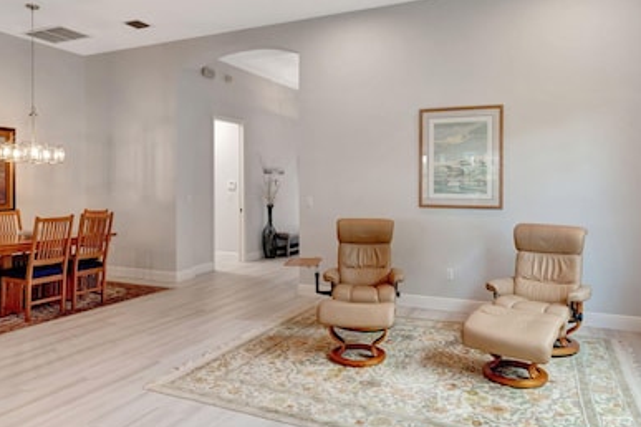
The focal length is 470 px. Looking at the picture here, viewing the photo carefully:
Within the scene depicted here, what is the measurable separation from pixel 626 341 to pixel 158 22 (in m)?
5.99

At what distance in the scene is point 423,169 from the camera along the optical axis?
5.03 metres

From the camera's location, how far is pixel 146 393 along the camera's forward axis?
10.5 ft

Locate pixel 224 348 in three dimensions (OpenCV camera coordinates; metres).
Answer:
(-0.78, 1.11, 4.01)

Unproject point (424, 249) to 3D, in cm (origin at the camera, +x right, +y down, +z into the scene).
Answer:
(114, 38, 509)

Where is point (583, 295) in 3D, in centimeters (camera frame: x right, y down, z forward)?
(204, 63, 360)

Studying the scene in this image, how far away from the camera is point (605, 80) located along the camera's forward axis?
4.23 m

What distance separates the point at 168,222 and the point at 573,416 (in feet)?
18.2

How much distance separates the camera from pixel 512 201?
464 cm

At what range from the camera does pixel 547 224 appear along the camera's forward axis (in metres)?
4.41

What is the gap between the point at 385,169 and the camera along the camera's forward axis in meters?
5.25

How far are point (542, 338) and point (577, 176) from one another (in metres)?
2.09

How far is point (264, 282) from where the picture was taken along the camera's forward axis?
262 inches

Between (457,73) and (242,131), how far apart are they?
14.4 feet

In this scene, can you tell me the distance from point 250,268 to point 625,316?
521 cm

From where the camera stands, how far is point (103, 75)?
712 cm

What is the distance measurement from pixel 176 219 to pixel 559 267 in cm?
493

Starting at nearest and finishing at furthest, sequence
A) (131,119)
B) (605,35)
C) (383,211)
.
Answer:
1. (605,35)
2. (383,211)
3. (131,119)

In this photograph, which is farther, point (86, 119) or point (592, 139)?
point (86, 119)

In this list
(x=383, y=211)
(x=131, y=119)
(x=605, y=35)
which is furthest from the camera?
(x=131, y=119)

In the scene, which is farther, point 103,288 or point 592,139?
point 103,288

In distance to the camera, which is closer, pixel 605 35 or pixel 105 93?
pixel 605 35

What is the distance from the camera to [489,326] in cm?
321
